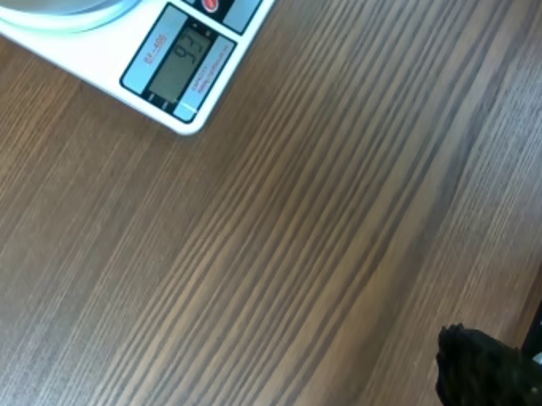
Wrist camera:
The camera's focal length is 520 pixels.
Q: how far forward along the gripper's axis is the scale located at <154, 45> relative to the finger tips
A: About 10.8 inches
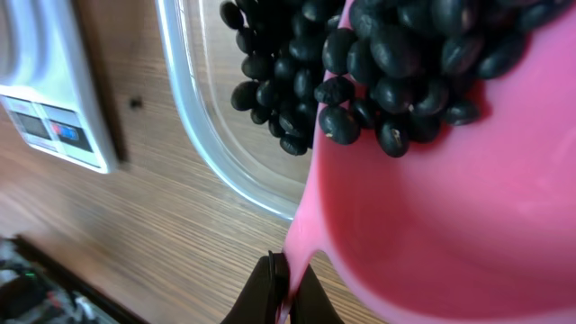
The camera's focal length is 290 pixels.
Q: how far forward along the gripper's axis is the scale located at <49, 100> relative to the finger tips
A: About 6.8 inches
